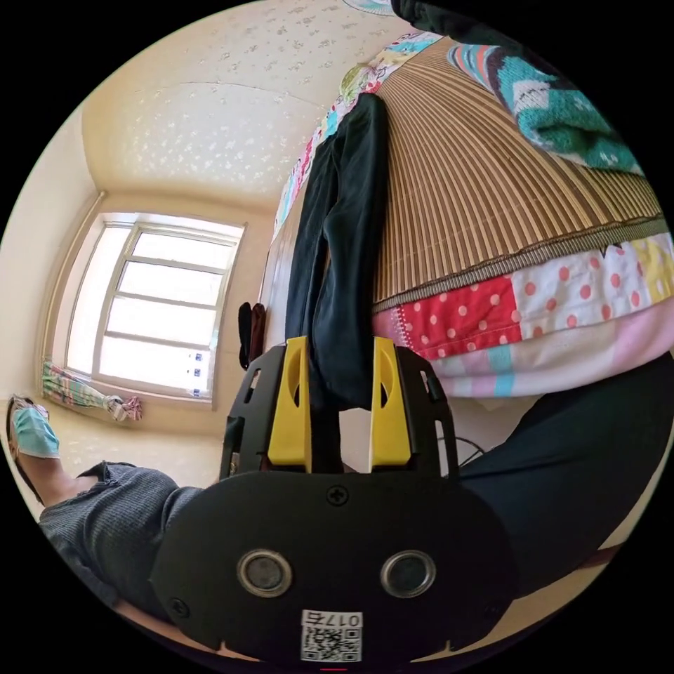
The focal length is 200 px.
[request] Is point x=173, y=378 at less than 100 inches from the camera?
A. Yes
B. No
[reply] A.
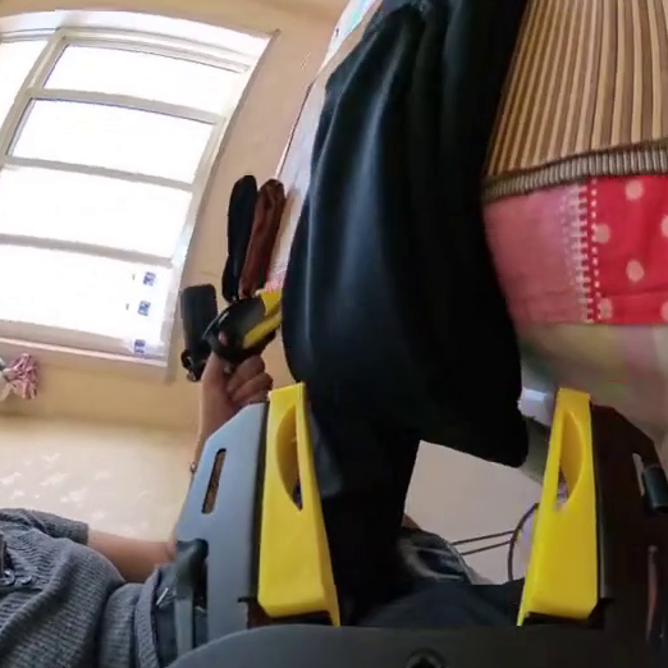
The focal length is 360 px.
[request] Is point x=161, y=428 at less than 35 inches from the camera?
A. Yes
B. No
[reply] B.
